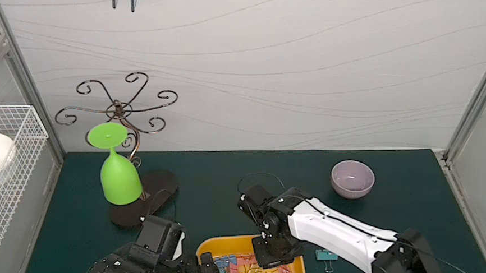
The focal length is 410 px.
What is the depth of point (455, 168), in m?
1.292
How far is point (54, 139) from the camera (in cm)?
118.7
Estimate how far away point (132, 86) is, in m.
0.929
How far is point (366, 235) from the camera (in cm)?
60.5
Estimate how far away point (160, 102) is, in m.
0.891
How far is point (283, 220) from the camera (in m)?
0.703
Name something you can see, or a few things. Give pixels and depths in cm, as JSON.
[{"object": "green plastic wine glass", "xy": [122, 184], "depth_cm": 87.0}, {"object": "black metal cup stand", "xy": [158, 187], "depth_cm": 113.9}, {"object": "purple ceramic bowl", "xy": [352, 179], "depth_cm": 114.7}]
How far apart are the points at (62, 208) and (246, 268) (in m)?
0.537
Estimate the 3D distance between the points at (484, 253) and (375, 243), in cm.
64.2
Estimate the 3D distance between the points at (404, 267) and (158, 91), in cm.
61.3
